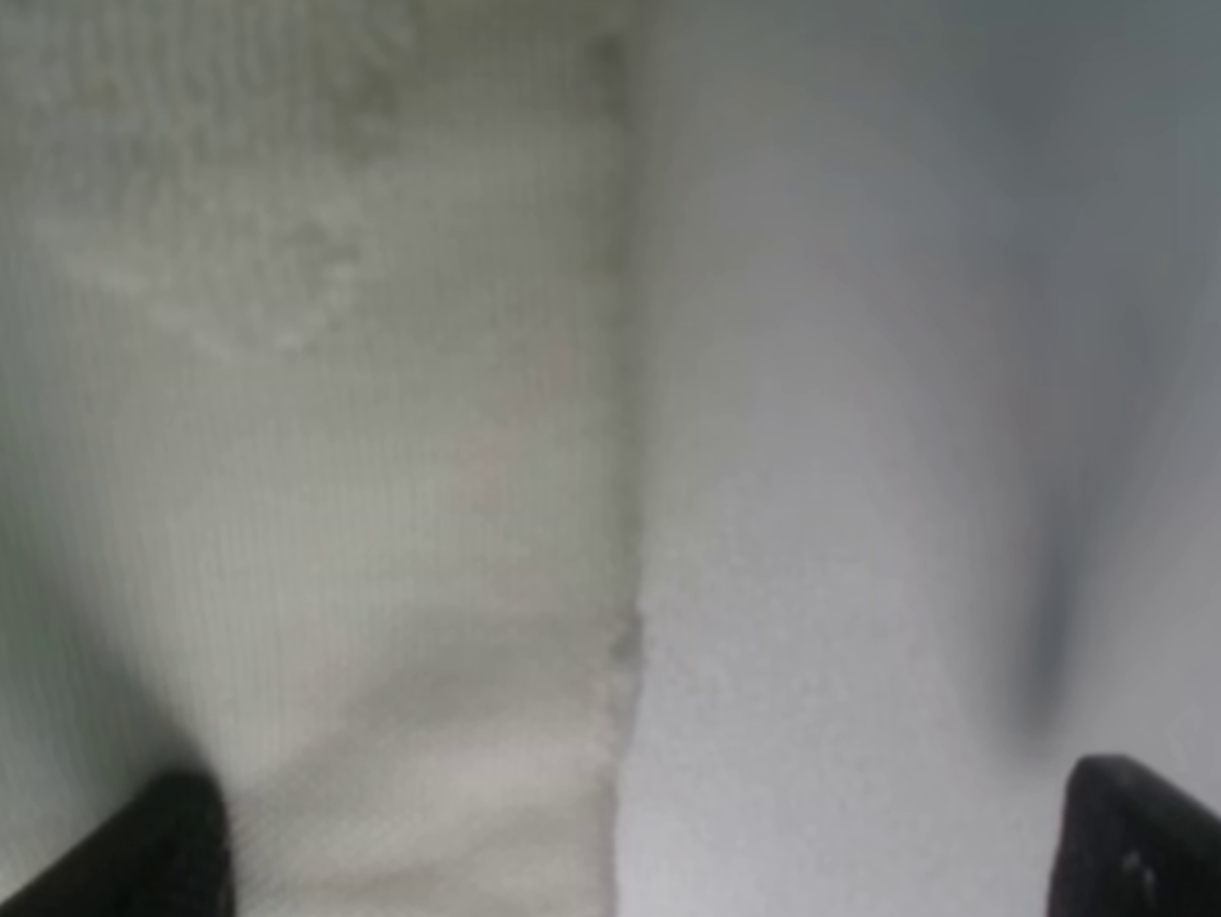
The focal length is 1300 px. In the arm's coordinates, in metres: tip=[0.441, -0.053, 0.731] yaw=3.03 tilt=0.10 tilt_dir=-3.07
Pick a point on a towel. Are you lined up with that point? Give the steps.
Towel: pixel (322, 517)
Spot straight below the gripper: (614, 773)
Offset right in the image ≈ -0.027 m
Offset up in the image ≈ 0.030 m
Image right, in the arm's axes = (cos(yaw), sin(yaw)) = (cos(3.03), sin(3.03)) = (-0.994, 0.111)
Image up, in the arm's axes = (-sin(yaw), cos(yaw)) = (-0.111, -0.994)
Move = offset right · image right + offset up · image up = -0.027 · (-0.994, 0.111) + 0.030 · (-0.111, -0.994) = (0.024, -0.033) m
Goal = tip + move = (0.441, -0.053) + (0.024, -0.033) = (0.465, -0.086) m
Length of the move = √(0.024² + (-0.033)²) = 0.041 m
Lined up (within 0.02 m)? 0.041 ≥ 0.02, so no
